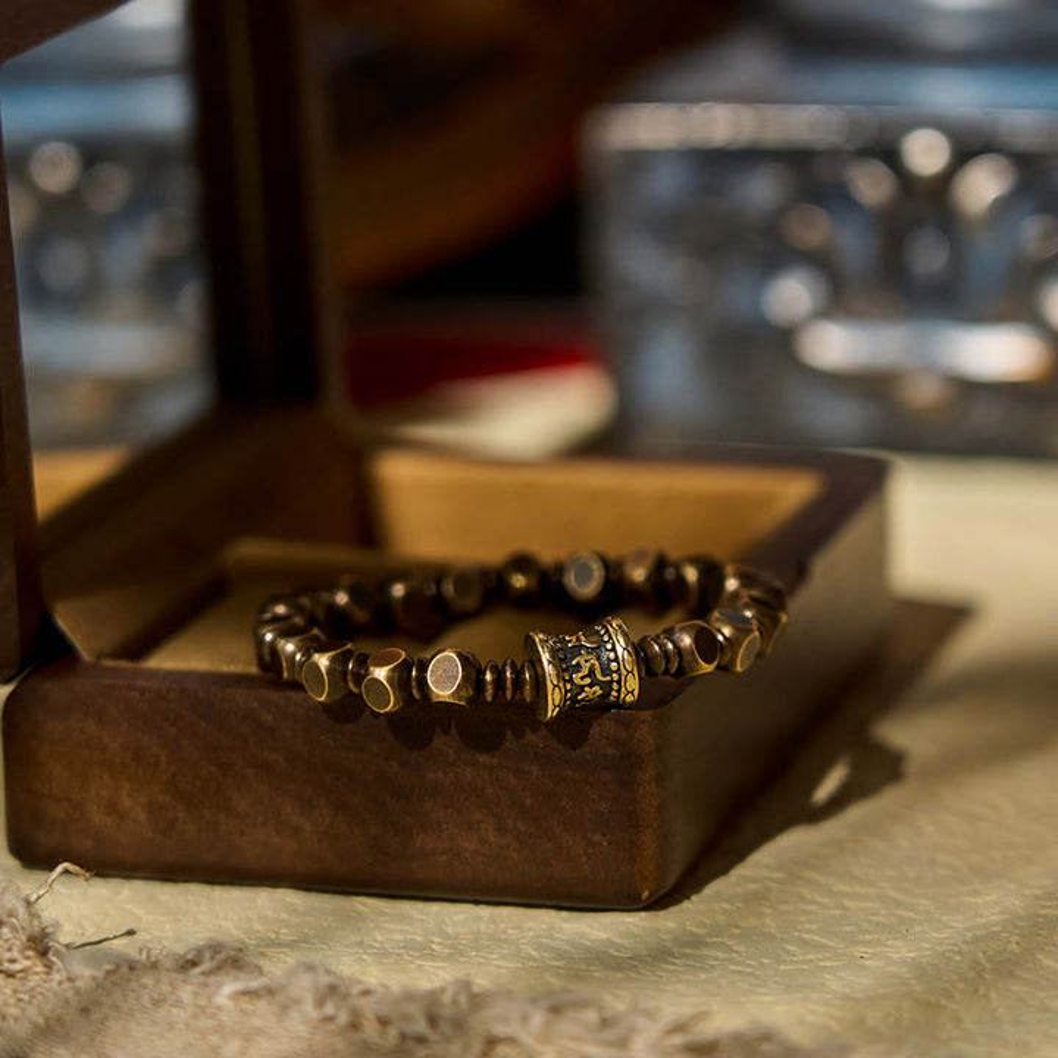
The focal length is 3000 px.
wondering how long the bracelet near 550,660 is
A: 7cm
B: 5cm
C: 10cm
A
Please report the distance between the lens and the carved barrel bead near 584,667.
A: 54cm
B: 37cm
B
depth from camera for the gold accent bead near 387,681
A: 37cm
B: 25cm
A
